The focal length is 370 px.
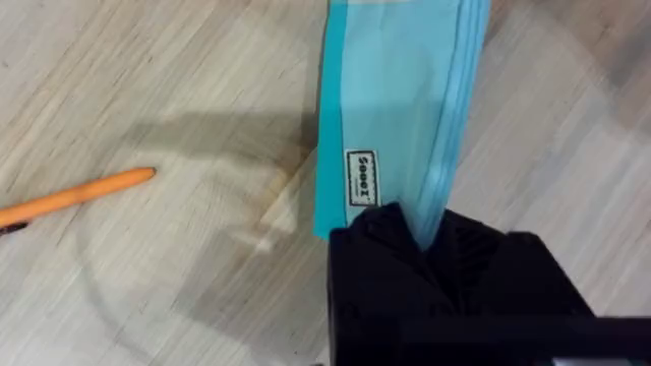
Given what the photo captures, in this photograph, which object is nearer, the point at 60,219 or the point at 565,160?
the point at 60,219

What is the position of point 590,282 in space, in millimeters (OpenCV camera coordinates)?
(210, 75, 290)

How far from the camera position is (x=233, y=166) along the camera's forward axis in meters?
0.24

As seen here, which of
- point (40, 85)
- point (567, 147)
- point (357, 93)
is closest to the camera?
point (357, 93)

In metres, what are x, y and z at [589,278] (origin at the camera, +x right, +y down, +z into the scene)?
(0.209, 0.072, 0.290)

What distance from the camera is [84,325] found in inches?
9.29

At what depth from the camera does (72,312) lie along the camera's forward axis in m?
0.23

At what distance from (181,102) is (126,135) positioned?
4.0 cm

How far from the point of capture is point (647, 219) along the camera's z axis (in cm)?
29.5

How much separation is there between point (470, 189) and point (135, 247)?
0.767ft

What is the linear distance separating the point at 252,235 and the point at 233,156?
0.179ft

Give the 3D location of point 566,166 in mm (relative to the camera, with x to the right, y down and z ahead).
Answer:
(185, -16, 282)

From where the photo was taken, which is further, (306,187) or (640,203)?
(640,203)

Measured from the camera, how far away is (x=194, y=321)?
0.808 feet

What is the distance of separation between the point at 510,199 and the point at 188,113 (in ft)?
0.78

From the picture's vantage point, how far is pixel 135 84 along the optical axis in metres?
0.23

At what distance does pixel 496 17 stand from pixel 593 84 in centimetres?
9.3

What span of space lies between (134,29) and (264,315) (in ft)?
0.67

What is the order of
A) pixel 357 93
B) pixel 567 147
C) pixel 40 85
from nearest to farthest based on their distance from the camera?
pixel 357 93 < pixel 40 85 < pixel 567 147

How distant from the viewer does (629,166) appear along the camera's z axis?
290 millimetres

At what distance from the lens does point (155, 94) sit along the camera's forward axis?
236 mm

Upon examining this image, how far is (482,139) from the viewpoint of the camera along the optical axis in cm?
27.1

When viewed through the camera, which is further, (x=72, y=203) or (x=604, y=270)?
(x=604, y=270)
